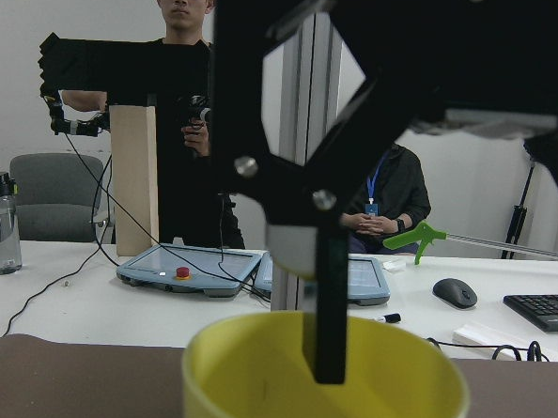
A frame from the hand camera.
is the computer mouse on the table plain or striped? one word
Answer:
plain
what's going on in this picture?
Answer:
a black gripper is over a yellow container in the foreground, with a white table of equipment and two people in dark clothes behind it.
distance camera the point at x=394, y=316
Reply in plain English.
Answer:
From where the picture was taken, the point at x=394, y=316 is about 34.6in away.
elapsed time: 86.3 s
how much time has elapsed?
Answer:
86.3 seconds
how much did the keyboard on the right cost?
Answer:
i can't tell its price from a photo.
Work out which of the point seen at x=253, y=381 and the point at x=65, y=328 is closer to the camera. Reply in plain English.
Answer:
Of the point seen at x=253, y=381 and the point at x=65, y=328, nearest the camera position is the point seen at x=253, y=381.
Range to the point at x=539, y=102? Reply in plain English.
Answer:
Relative to the camera, the point at x=539, y=102 sits at a depth of 5.2in.
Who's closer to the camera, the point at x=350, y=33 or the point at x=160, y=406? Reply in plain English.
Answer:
Of the point at x=350, y=33 and the point at x=160, y=406, the one in front from the camera's view is the point at x=350, y=33.
